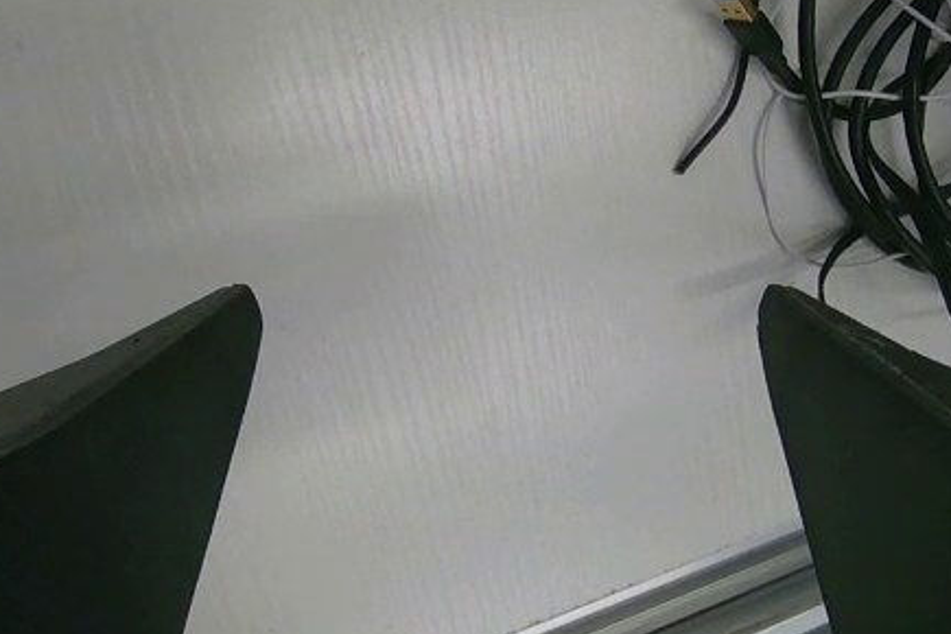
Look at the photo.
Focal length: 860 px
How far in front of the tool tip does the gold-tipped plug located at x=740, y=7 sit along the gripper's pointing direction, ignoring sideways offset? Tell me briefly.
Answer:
The gold-tipped plug located at x=740, y=7 is 0.157 m ahead.
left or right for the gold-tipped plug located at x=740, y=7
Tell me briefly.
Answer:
Right for the gold-tipped plug located at x=740, y=7.
